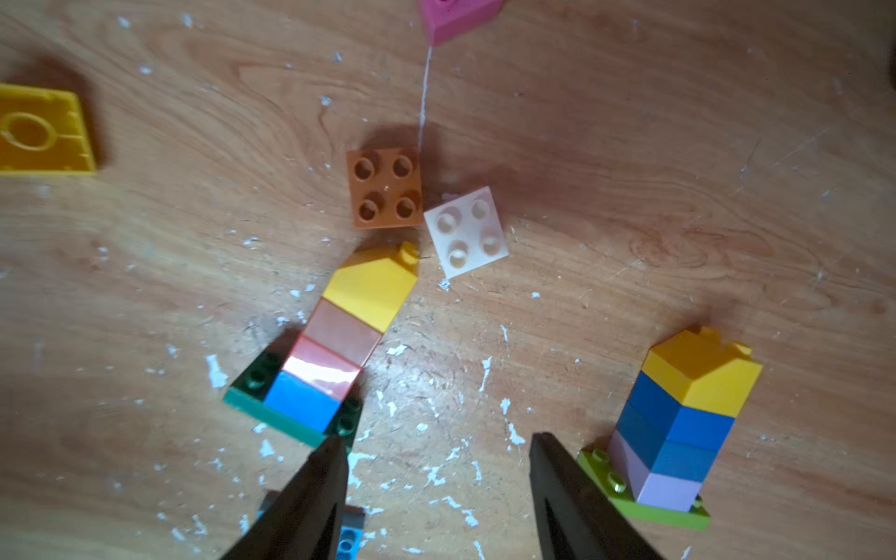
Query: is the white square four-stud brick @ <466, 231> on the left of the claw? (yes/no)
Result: No
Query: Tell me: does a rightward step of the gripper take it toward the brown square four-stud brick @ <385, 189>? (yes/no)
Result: No
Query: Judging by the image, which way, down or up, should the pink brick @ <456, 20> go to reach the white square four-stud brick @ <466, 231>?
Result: Down
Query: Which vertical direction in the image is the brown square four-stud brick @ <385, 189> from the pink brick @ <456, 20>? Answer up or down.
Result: Down
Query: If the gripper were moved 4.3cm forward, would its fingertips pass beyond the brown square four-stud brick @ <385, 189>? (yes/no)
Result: No
